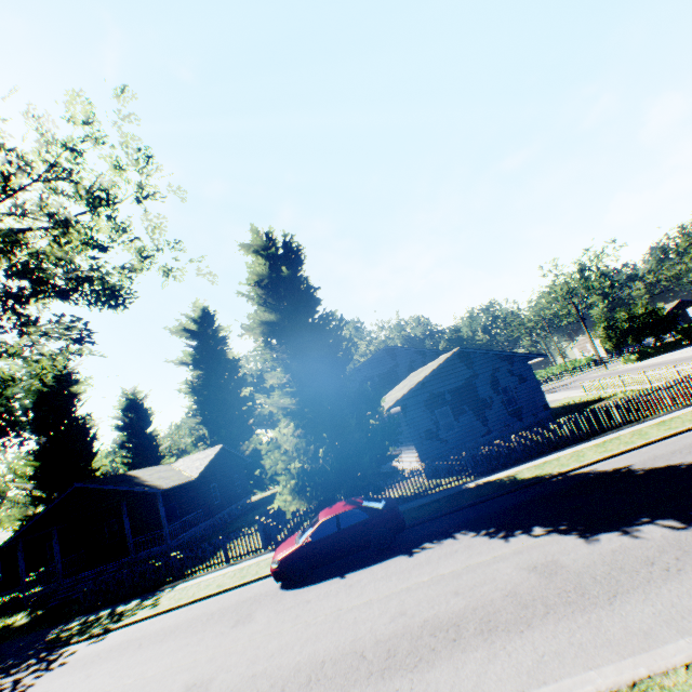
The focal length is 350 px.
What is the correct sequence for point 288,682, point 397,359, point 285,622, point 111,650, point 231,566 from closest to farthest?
point 288,682
point 285,622
point 111,650
point 231,566
point 397,359

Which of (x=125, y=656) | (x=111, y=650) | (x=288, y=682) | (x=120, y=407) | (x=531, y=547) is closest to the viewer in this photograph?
(x=288, y=682)

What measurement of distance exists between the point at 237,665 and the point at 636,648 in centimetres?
782

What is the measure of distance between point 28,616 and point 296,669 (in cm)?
2429

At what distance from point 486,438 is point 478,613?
15.8m

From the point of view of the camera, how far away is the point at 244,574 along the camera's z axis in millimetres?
13906

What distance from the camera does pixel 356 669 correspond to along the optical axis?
6398 mm

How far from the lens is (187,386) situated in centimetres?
4066

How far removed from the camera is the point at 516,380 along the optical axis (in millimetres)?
23125

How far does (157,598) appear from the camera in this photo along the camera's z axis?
48.7ft

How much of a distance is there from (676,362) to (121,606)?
45.1m

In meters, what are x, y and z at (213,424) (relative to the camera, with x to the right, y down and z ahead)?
(-15.61, 9.24, 40.78)

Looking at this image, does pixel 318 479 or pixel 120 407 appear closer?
pixel 318 479

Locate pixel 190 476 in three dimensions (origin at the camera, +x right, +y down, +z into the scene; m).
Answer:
(-12.35, 10.37, 27.55)

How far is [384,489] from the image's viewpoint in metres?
15.2

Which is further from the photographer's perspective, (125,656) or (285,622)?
(125,656)

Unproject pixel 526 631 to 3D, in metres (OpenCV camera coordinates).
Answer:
(3.06, 4.86, 5.88)

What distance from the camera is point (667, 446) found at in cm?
1212

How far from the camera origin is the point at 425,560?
32.2 feet

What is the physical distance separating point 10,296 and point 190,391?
34.4m

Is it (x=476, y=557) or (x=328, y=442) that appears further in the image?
(x=328, y=442)

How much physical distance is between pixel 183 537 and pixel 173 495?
4.81 metres

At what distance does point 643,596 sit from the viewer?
227 inches
